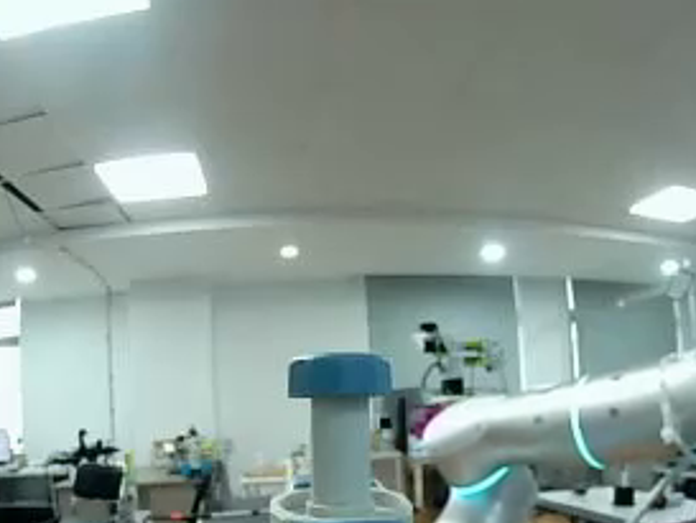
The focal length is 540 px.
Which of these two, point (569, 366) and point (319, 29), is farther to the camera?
point (569, 366)

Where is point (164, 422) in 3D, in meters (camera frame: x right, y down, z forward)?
(-1.647, 1.374, 4.481)

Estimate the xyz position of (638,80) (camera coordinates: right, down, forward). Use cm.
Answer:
(135.6, -96.6, 226.0)

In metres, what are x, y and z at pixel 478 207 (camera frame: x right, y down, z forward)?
(0.992, -0.444, 4.129)

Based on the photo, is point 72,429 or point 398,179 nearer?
point 398,179

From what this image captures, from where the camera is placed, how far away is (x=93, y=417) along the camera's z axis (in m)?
4.552

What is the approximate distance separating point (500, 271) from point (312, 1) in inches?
168.32

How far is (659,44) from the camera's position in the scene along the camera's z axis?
6.412 feet

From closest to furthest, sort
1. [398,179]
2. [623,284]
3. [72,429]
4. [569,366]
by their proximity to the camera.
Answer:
[398,179]
[72,429]
[569,366]
[623,284]

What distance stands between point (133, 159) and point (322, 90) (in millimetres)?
1142

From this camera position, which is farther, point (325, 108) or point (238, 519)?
point (325, 108)

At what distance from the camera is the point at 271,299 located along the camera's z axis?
5.121 meters

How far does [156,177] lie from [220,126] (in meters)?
0.617

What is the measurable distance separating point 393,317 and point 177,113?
3.324m

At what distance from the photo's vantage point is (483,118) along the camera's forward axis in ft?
9.162

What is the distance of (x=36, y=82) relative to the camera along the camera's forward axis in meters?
1.990

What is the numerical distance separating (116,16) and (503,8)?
1.414m

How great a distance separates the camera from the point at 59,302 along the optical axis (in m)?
4.845

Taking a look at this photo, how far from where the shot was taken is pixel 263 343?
16.334 feet

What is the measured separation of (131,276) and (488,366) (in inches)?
144.51

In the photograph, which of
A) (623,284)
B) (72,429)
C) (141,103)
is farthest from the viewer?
(623,284)

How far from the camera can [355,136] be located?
298.9cm

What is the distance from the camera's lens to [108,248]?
4.042 m
